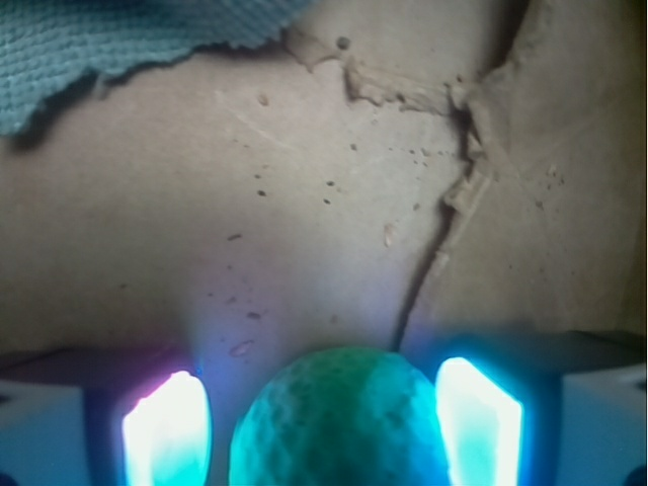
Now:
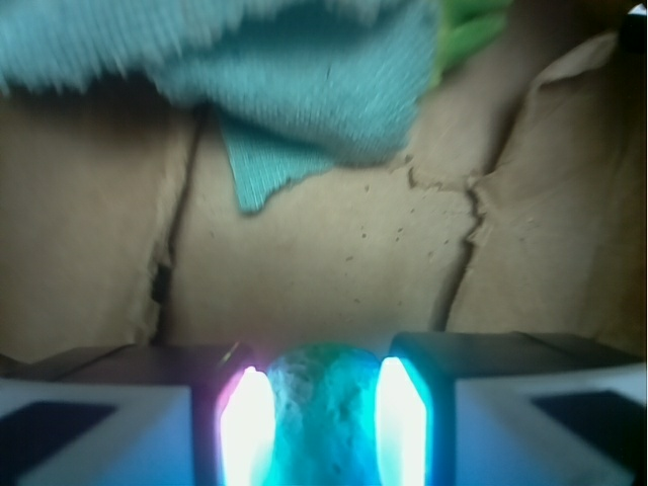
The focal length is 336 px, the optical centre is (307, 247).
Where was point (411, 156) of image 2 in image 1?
[348, 41]
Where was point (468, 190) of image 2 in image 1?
[454, 111]
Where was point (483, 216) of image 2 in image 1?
[476, 159]
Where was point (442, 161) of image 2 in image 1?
[407, 56]
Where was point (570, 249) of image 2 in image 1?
[607, 222]
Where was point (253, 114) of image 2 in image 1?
out of view
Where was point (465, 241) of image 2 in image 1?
[443, 205]
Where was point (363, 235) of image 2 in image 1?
[261, 192]
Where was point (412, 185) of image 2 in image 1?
[352, 98]
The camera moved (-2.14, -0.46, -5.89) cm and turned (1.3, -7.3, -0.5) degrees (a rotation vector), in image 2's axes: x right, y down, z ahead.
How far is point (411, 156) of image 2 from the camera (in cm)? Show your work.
Same point in image 1: (348, 41)
Lens distortion: too large to triangulate
Depth: about 12.0 cm
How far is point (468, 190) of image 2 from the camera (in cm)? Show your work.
Same point in image 1: (454, 111)
Lens distortion: small
Corrected for the turn = (454, 111) rotated by (-1.3, 7.3, 0.5) degrees = (508, 112)
Disparity in y = 112 - 190 = -78 px
Pixels from centre = 112 - 247 = -135 px
Depth = (focal length * move down - pixels from centre * move ahead) / disparity = (336 * (-0.46) - (-135) * (-5.89)) / (-78) = (-154.56 - 795.15) / (-78) = -949.71 / (-78) = 12.2 cm
